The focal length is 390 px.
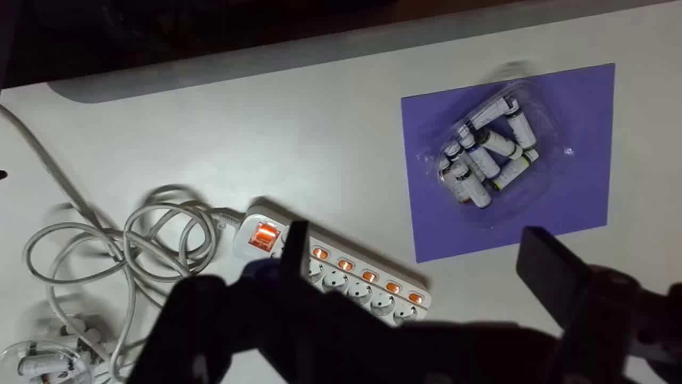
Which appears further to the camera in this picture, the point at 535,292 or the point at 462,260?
the point at 462,260

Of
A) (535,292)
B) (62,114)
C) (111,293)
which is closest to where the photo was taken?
(535,292)

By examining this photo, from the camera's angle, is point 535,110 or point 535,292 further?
point 535,110

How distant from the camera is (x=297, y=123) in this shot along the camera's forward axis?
0.536 m

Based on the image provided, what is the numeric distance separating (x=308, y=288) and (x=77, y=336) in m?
0.588

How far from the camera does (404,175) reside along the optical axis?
1.902 ft

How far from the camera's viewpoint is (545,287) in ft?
0.463

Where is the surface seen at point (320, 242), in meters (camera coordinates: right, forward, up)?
(-0.032, 0.552, -0.069)

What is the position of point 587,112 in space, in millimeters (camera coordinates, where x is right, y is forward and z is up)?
(368, 589, 122)

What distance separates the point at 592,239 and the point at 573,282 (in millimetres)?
637

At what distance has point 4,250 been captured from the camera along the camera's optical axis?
0.529m

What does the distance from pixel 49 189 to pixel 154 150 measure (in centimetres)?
14.5

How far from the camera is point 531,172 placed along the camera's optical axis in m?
0.605

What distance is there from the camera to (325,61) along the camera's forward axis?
0.518m

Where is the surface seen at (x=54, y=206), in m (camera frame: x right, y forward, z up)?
(-0.385, 0.522, -0.016)

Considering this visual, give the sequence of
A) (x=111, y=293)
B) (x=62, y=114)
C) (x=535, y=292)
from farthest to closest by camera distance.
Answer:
(x=111, y=293)
(x=62, y=114)
(x=535, y=292)

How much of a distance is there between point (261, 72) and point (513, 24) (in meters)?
0.350

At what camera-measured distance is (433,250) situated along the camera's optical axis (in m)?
0.623

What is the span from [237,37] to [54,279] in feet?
1.302

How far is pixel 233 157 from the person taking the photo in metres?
0.538

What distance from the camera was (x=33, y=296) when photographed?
0.553 meters

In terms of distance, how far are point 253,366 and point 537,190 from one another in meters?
0.533

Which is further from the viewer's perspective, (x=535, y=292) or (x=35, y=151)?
(x=35, y=151)
